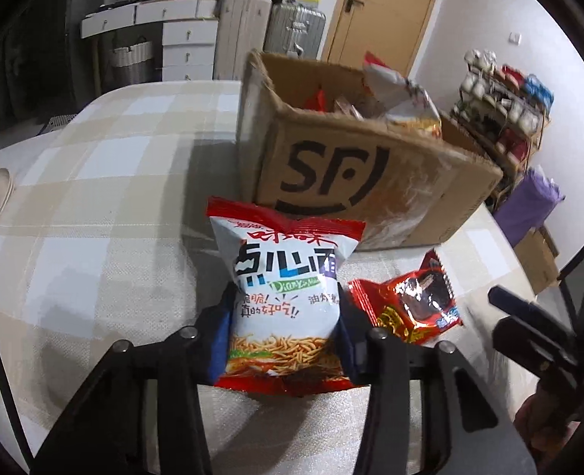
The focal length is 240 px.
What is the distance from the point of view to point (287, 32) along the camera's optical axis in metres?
1.11

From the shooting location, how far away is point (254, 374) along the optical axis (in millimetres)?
87

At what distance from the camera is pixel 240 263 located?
10.2 centimetres

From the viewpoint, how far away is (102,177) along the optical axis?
0.21 m

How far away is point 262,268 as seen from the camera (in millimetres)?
101

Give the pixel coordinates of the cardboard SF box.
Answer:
[367, 186]

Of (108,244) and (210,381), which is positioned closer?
(210,381)

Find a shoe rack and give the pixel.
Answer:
(501,105)

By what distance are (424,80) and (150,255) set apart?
3006 mm

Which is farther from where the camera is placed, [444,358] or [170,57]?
[170,57]

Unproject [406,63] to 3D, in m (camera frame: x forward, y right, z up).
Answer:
(1.866, 1.318, 1.930)

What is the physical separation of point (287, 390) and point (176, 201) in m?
0.19

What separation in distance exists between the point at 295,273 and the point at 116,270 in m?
0.15

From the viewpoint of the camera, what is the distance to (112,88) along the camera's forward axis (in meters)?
1.08

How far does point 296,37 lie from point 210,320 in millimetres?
1743

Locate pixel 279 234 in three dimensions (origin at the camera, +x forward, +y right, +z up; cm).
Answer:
(11.0, -0.6, 0.1)

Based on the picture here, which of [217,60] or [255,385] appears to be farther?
[217,60]

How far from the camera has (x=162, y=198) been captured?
0.21 metres

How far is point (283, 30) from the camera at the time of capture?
3.615 feet
